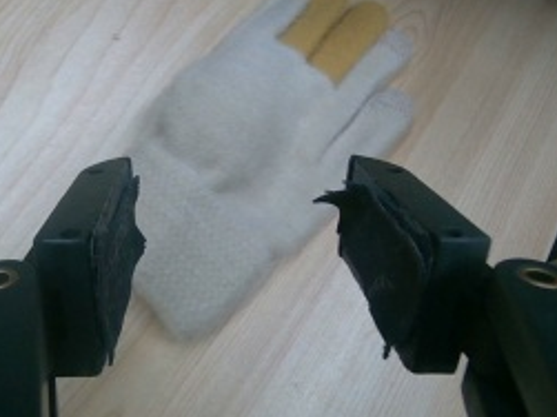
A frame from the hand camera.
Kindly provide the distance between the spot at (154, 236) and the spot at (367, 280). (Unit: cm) 10
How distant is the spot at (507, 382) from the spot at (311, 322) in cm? 13
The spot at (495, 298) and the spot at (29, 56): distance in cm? 22
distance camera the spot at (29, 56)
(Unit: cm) 21
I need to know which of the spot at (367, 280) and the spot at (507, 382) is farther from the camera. spot at (367, 280)
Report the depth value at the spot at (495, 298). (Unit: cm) 8
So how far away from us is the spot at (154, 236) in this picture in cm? 18
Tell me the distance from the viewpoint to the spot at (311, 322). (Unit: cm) 21
